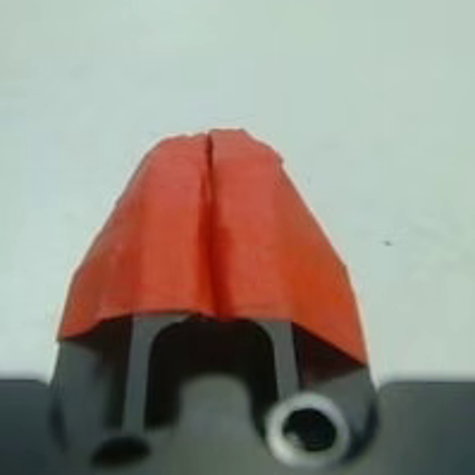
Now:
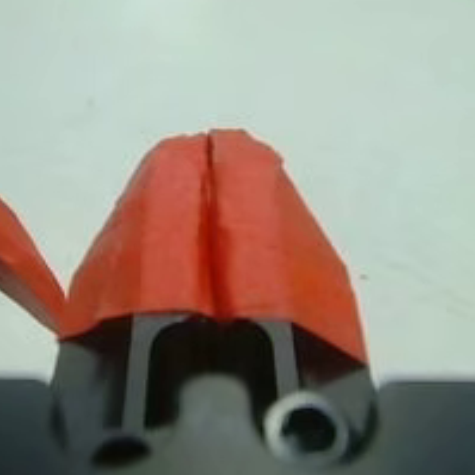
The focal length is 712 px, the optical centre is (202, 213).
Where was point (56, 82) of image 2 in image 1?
[59, 28]
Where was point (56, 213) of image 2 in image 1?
[56, 166]
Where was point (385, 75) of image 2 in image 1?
[408, 32]
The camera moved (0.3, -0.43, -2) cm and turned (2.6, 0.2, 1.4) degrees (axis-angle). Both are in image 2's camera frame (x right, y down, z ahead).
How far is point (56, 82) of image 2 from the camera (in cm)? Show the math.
Same point in image 1: (59, 28)
Lens distortion: small
Without the rotation = (59, 28) rotated by (-2.6, -0.2, -1.4) degrees = (54, 66)
Disparity in y = 66 - 82 = -16 px
Pixels from centre = 66 - 213 = -147 px
Depth = (focal length × move down - pixels from centre × move ahead) / disparity = (712 × (-0.43) - (-147) × (-2)) / (-16) = (-306.16 - 294) / (-16) = -600.16 / (-16) = 37.5 cm
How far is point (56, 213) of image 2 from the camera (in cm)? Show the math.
Same point in image 1: (56, 166)
Lens distortion: small
Without the rotation = (56, 166) rotated by (-2.6, -0.2, -1.4) degrees = (53, 202)
Disparity in y = 202 - 213 = -11 px
Pixels from centre = 202 - 213 = -11 px
Depth = (focal length × move down - pixels from centre × move ahead) / disparity = (712 × (-0.43) - (-11) × (-2)) / (-11) = (-306.16 - 22) / (-11) = -328.16 / (-11) = 29.8 cm
